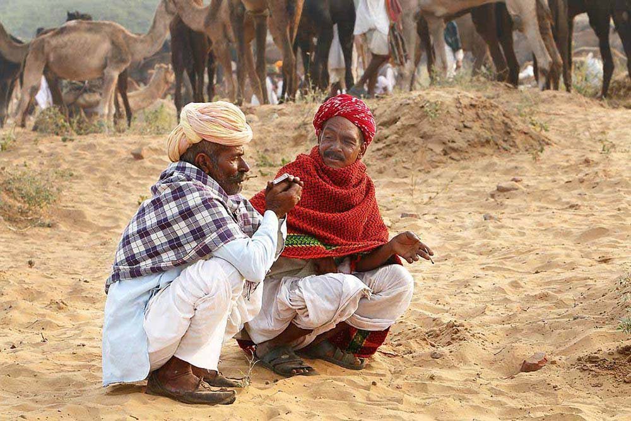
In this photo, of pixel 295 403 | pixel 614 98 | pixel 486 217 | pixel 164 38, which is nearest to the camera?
pixel 295 403

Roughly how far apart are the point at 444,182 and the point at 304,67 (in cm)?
997

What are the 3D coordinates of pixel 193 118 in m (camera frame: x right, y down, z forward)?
(-0.43, -0.33, 6.22)

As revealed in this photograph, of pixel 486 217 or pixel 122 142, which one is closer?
pixel 486 217

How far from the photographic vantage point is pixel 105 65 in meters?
25.4

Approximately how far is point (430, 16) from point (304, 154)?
13482 millimetres

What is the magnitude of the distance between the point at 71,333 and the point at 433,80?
11.9 metres

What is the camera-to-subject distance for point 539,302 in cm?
903

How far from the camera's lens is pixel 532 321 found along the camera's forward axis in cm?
845

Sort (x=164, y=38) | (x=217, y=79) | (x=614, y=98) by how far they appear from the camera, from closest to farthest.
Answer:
(x=614, y=98)
(x=164, y=38)
(x=217, y=79)

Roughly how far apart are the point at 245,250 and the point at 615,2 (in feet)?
52.6

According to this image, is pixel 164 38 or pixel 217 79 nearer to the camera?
pixel 164 38

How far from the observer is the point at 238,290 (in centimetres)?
604

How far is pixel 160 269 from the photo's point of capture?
6090 mm

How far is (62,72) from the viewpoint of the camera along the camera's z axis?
2552 cm

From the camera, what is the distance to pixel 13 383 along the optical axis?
6.90 m

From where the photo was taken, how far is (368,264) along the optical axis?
7262 mm

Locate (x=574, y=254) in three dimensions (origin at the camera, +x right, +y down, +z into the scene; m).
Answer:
(1.57, 0.27, 10.58)

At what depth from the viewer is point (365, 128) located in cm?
728

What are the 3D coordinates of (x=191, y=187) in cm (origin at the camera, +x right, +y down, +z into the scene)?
(-42, -8, 599)

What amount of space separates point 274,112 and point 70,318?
33.0 feet

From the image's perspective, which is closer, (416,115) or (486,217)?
(486,217)

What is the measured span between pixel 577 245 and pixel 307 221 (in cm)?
447
